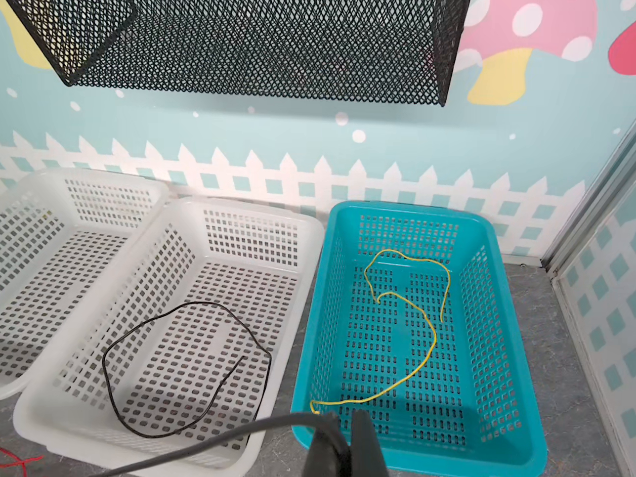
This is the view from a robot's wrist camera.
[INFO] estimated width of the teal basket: 10.5 inches
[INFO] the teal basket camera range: 15.9 inches
